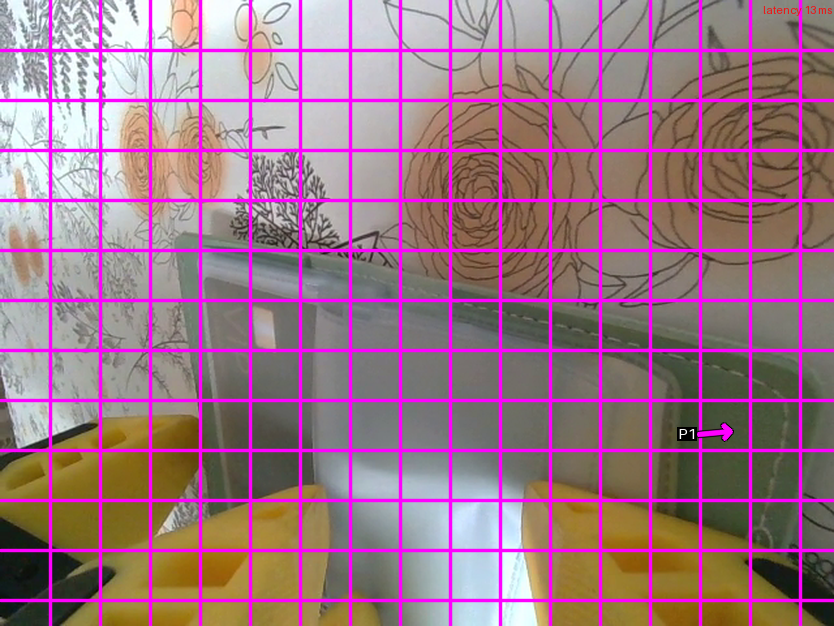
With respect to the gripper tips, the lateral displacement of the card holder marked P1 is 4.3 cm right.
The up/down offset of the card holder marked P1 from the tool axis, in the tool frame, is 2.6 cm up.
